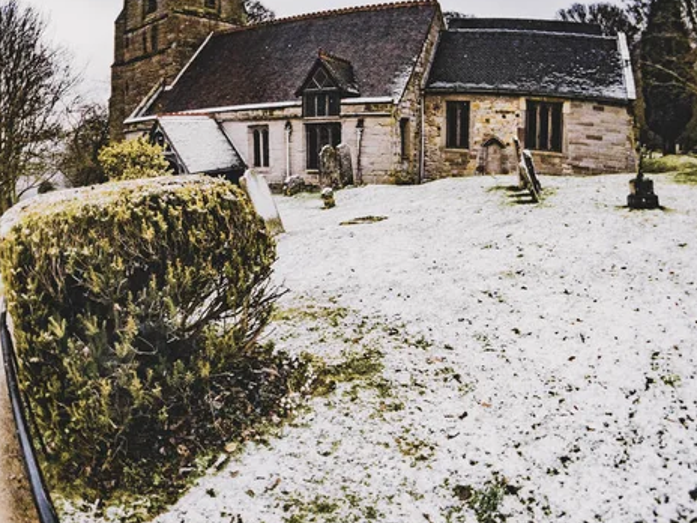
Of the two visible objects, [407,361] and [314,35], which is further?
[314,35]

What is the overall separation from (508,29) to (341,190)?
36.0 ft

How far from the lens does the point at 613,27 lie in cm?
871

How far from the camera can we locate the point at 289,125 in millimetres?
20452

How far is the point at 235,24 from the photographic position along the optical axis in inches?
272

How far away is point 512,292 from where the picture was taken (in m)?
8.03

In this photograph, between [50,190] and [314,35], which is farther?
[314,35]

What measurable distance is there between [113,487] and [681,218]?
31.0 feet

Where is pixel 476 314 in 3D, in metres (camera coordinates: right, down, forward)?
(1.69, 0.71, 7.43)

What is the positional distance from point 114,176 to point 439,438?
3.99m

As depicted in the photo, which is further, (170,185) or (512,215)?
(512,215)

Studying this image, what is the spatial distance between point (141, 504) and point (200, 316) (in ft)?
5.73

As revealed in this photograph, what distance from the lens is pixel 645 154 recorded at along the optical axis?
15.8 meters

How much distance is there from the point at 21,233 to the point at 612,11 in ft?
25.6

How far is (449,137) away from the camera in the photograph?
21.3m

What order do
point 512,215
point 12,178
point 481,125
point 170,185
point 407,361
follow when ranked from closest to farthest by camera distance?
point 12,178 → point 170,185 → point 407,361 → point 512,215 → point 481,125

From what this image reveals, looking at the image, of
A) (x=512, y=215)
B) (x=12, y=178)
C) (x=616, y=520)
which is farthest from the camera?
(x=512, y=215)

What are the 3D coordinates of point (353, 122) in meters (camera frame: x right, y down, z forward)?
(0.18, -4.95, 20.21)

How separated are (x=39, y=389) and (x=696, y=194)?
429 inches

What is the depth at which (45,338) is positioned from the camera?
4508mm

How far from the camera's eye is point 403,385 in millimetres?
6038

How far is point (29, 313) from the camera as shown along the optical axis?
4562mm

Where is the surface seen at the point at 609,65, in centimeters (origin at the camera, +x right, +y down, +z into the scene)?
(940, -707, 2076)
